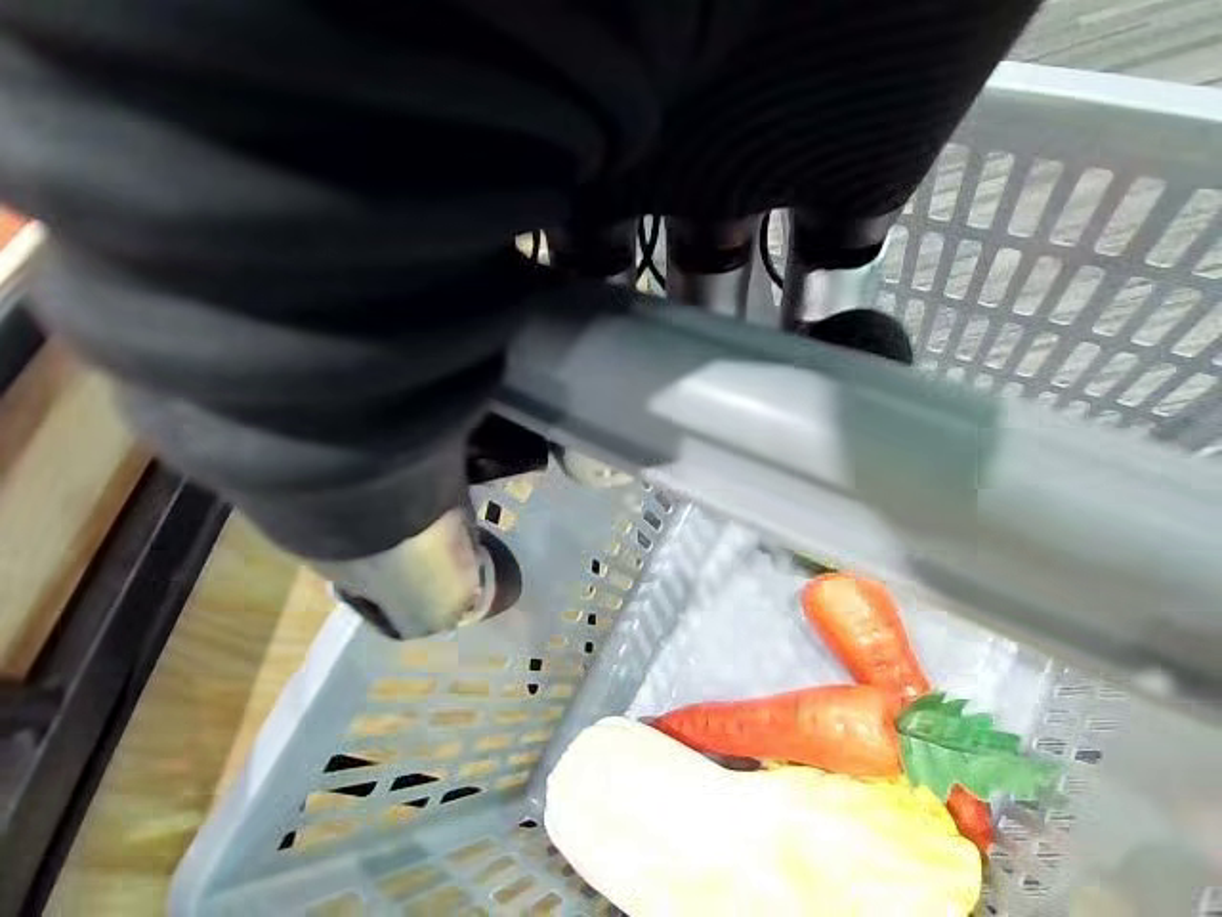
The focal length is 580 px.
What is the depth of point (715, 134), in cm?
6.6
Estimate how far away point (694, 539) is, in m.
0.353
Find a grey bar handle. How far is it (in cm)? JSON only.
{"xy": [1062, 533], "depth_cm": 5.6}
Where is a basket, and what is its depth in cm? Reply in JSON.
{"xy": [1054, 262], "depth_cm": 20.1}
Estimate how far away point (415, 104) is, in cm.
4.2
